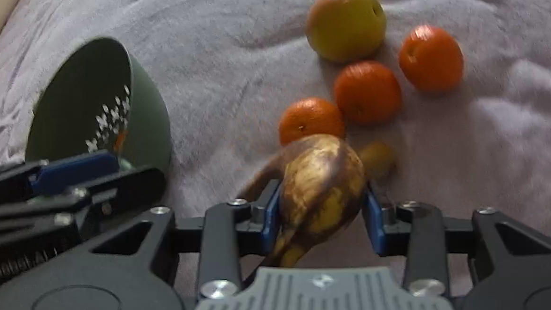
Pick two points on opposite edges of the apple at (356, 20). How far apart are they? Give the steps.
Actual span ≈ 6.7 cm
Opposite edges: (306, 37), (384, 11)
Span in pixels = √((384 − 306)² + (37 − 11)²) = 82 px
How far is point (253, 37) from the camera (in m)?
0.35
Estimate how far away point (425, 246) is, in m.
0.07
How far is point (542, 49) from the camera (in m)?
0.24
